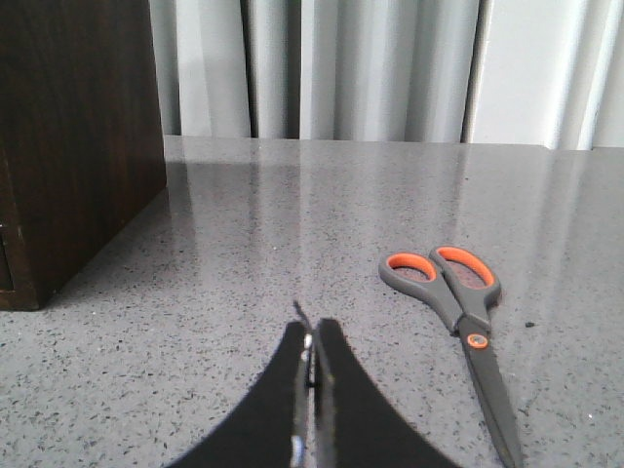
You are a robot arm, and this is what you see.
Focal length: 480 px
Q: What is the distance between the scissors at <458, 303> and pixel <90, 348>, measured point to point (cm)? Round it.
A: approx. 22 cm
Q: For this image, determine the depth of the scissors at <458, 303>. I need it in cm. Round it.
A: approx. 30 cm
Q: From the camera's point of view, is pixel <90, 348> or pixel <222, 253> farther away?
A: pixel <222, 253>
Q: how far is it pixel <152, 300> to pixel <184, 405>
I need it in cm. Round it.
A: approx. 10 cm
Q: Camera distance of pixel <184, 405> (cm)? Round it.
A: approx. 23 cm
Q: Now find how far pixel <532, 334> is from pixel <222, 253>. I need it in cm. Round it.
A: approx. 22 cm
